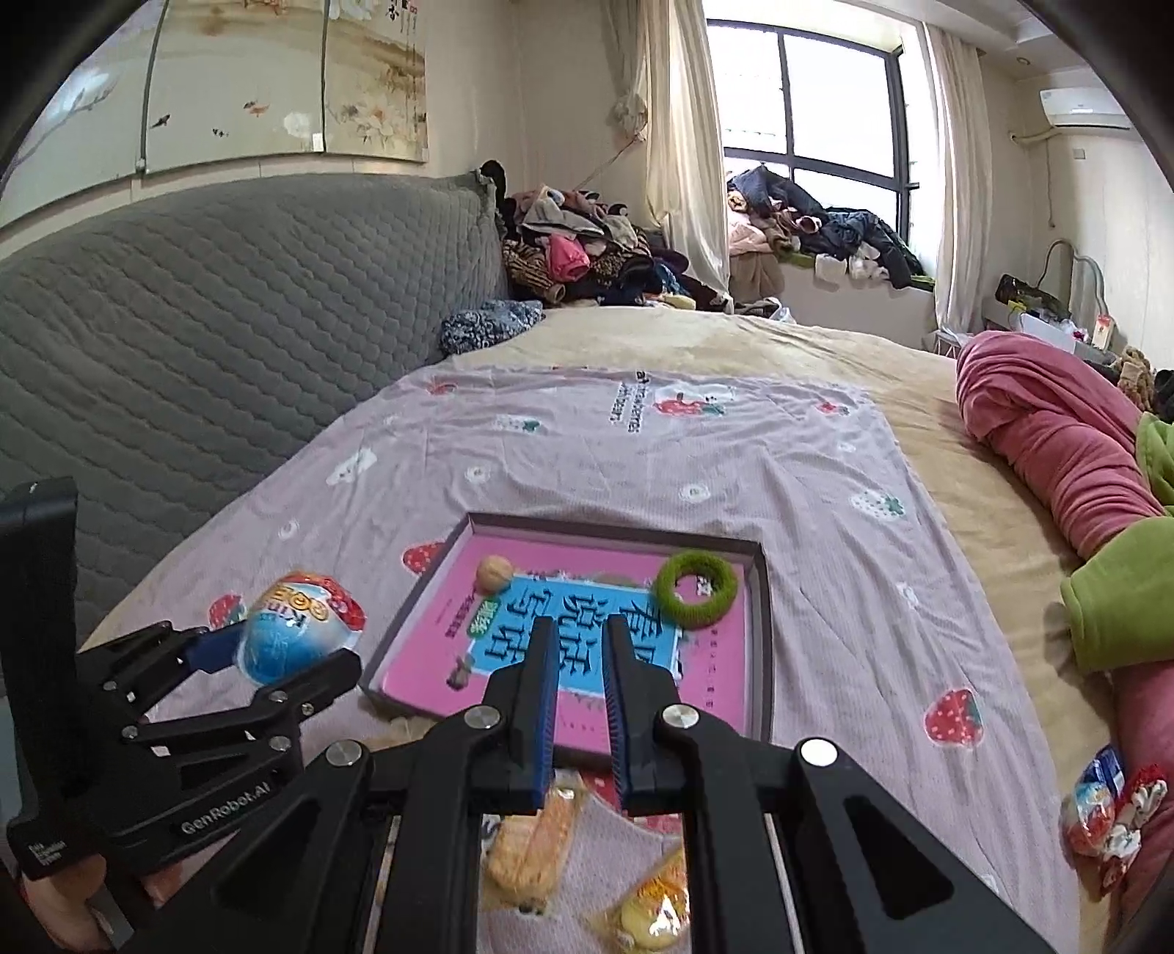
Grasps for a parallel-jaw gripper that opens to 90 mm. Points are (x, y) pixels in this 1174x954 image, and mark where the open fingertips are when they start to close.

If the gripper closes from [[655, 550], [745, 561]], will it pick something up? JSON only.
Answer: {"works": false, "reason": "slips"}

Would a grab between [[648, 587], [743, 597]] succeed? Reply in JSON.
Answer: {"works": true}

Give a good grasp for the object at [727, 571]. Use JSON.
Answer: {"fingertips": [[646, 583], [745, 599]]}

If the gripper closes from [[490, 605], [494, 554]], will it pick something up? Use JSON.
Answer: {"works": true}

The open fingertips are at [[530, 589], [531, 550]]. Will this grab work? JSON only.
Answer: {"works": false, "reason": "misses"}

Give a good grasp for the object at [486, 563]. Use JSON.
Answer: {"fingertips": [[486, 606], [498, 553]]}

